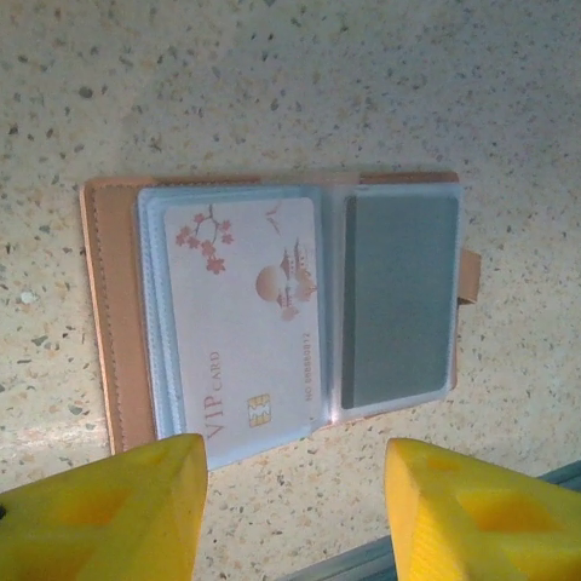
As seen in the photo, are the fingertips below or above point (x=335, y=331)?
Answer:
below
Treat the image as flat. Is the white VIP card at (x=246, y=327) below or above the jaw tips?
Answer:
above
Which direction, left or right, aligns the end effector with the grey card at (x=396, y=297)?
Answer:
right
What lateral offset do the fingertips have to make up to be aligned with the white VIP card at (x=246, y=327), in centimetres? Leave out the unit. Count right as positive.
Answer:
-1.7
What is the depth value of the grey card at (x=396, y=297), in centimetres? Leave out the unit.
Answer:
19.2
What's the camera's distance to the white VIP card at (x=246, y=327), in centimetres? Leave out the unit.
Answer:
16.3
